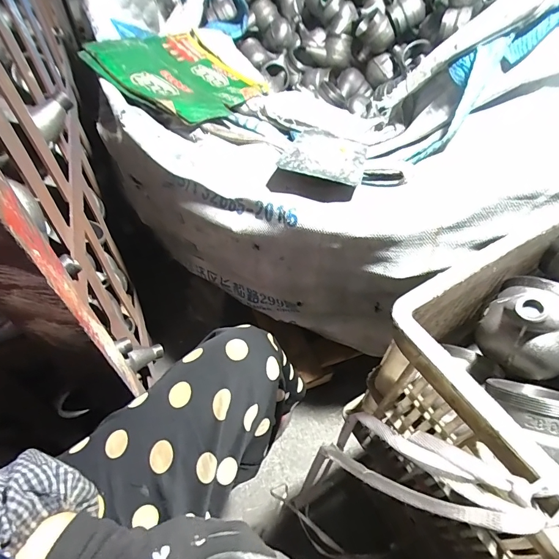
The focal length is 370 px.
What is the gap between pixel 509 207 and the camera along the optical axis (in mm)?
463

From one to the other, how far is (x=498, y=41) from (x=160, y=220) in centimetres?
59.3

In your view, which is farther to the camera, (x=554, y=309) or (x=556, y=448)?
(x=554, y=309)

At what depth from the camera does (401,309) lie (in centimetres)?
29.1

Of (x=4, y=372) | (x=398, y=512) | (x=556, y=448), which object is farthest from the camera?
(x=398, y=512)

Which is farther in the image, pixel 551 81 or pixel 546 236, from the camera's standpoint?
pixel 551 81

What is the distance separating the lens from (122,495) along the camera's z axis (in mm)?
346

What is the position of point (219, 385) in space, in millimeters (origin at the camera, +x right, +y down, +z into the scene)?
(-63, 111, 385)

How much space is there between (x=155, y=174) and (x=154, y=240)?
488 mm

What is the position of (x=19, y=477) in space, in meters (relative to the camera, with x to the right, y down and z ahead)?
(-0.195, 0.148, 0.275)

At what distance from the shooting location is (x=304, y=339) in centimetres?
77.1

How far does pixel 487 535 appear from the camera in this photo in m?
0.32

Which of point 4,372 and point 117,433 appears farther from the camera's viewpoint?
point 4,372

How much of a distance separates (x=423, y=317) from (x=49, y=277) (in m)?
0.33

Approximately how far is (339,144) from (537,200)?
12.36 inches

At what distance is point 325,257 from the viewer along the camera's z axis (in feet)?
1.74

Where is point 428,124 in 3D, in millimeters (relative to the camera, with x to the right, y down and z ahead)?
(247, -257, 609)

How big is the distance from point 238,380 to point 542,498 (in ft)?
0.87

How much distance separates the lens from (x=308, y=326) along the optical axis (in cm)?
73.0

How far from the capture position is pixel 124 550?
0.26 meters

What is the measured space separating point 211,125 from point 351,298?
389 millimetres

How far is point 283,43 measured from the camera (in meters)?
1.01

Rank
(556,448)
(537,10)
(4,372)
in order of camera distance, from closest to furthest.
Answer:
1. (556,448)
2. (4,372)
3. (537,10)
